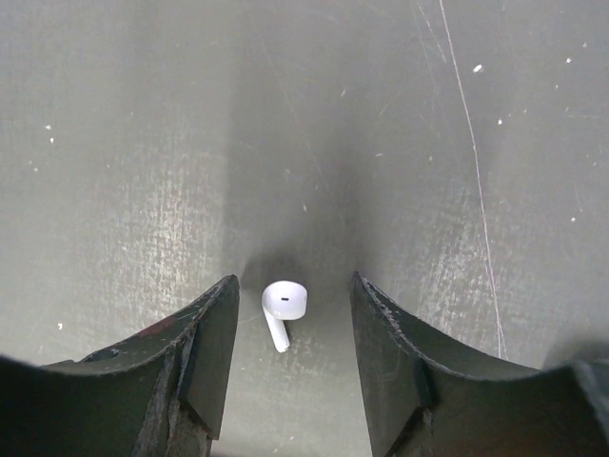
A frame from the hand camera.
less depth (the surface at column 317, row 117 vs the surface at column 284, row 367) ... the surface at column 317, row 117
lens-to-surface at column 39, row 242 distance ... 6.4 inches
camera range to the surface at column 520, row 224 ... 5.5 inches
distance camera to the surface at column 597, row 253 ... 5.5 inches
depth reading for the surface at column 301, row 374 ... 6.4 inches
